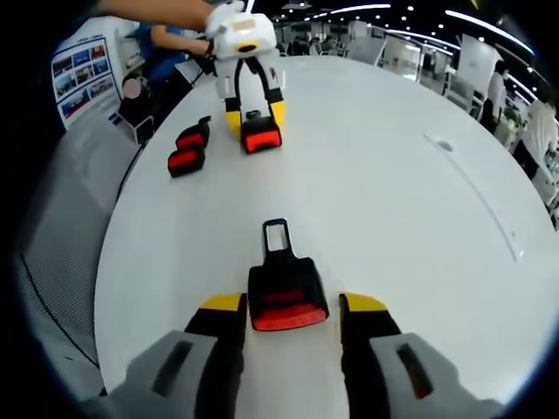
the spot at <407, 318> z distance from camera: 10.5 centimetres
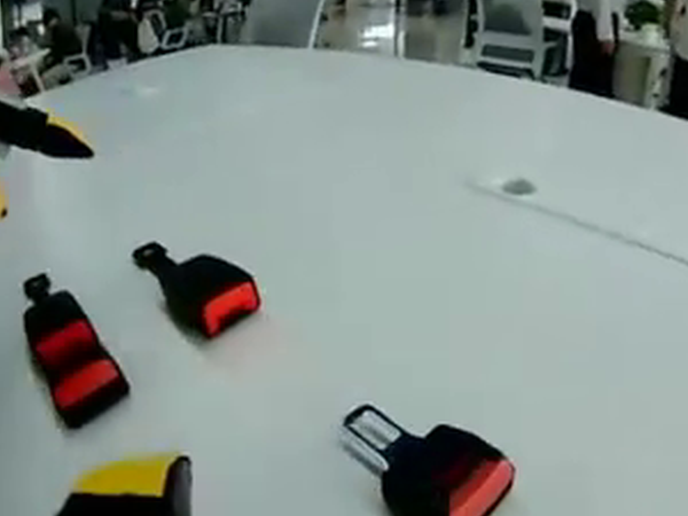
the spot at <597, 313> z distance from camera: 31.8 centimetres
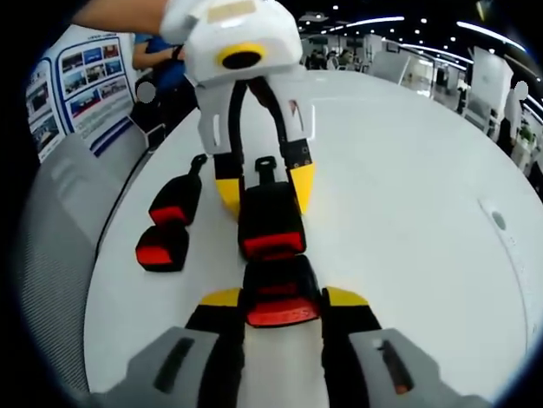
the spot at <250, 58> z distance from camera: 8.2 centimetres
